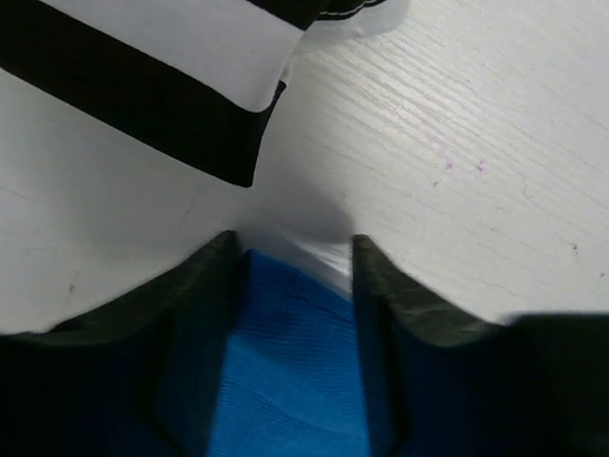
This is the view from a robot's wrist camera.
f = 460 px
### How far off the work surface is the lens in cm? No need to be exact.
~14 cm.

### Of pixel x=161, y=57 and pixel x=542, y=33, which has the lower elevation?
Pixel x=542, y=33.

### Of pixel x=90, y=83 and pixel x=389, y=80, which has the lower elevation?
Pixel x=389, y=80.

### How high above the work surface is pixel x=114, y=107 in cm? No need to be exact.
~3 cm.

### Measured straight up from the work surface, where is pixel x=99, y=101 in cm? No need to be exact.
~3 cm.

